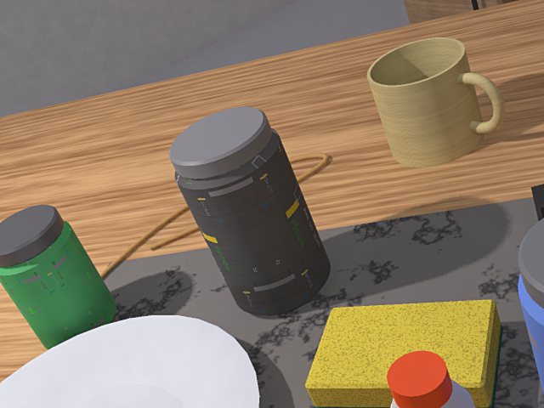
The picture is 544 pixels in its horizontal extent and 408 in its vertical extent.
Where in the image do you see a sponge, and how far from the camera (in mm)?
(398, 332), 522 mm

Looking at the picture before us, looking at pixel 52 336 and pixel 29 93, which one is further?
pixel 29 93

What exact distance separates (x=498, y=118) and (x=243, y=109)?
0.750 ft

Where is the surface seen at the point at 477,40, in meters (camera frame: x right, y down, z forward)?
(0.230, -0.183, 0.901)

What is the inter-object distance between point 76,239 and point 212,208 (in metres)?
0.156

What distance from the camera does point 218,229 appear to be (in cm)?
58.0

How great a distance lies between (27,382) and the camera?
25.06 inches

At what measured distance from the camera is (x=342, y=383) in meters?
0.502

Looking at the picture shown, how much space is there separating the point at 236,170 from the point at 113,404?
0.661ft

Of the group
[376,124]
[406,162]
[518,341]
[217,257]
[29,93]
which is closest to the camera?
[518,341]

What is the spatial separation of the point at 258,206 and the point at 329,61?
47.3 centimetres

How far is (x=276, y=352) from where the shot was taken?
1.935 feet

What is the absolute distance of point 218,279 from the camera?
0.694m

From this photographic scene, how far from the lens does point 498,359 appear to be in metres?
0.506

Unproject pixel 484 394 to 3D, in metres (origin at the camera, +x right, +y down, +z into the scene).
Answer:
(0.123, 0.111, 0.468)

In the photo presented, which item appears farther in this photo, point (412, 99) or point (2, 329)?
point (2, 329)

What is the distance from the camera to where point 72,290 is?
2.144 feet

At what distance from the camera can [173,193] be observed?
0.855 metres
